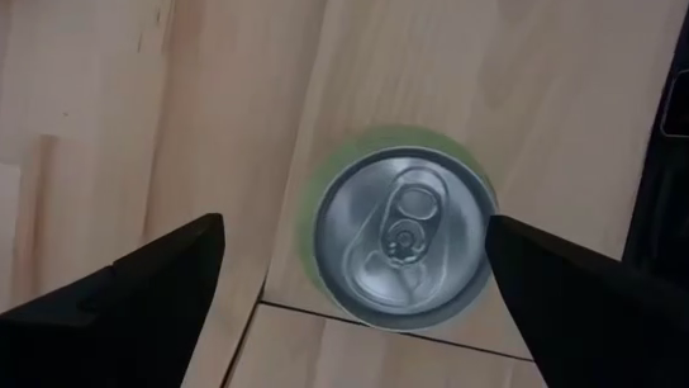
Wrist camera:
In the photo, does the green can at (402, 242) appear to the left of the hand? nope
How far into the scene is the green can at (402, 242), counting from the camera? 0.116 meters
